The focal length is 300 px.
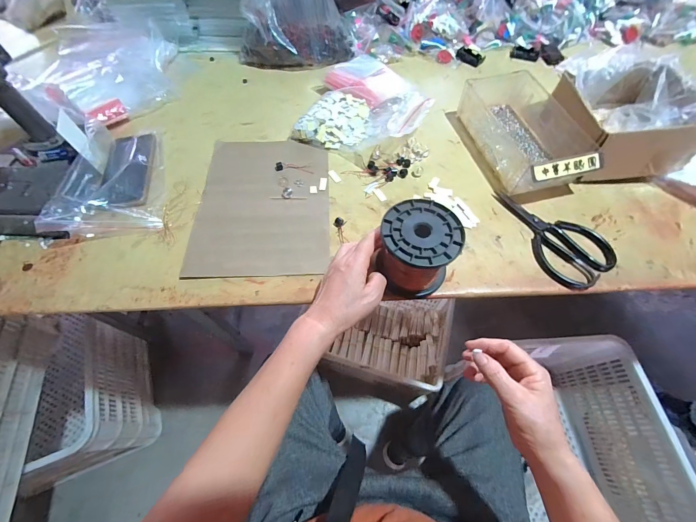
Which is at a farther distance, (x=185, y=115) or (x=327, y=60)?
(x=327, y=60)

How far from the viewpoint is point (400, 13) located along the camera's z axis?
2.296ft

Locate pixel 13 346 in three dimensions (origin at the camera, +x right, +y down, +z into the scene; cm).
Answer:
(-74.1, 18.9, 67.2)

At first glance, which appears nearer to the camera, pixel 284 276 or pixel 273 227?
pixel 284 276

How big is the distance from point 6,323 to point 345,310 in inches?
32.61

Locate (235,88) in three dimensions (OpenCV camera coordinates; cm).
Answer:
(-24.0, -36.5, 64.5)

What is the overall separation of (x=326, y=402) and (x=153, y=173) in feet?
1.824

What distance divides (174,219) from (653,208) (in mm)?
763

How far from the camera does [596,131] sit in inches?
18.00

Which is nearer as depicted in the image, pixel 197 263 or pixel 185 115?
pixel 197 263

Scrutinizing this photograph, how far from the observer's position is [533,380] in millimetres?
328

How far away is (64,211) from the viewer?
0.443 meters

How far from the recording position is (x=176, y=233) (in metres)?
0.459

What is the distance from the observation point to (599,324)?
1.168 meters

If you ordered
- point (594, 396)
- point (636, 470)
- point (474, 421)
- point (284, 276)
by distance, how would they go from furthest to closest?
1. point (594, 396)
2. point (636, 470)
3. point (474, 421)
4. point (284, 276)

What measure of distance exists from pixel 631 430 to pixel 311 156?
106.5 centimetres

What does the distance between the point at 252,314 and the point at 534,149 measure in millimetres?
1012

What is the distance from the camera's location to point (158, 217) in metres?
0.475

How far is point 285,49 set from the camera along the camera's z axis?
25.47 inches

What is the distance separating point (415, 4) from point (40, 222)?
33.17 inches

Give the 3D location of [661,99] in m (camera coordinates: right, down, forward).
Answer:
(0.526, -0.271, 0.510)

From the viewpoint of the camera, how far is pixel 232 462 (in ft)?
0.897

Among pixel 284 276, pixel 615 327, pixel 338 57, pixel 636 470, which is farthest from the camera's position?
pixel 615 327
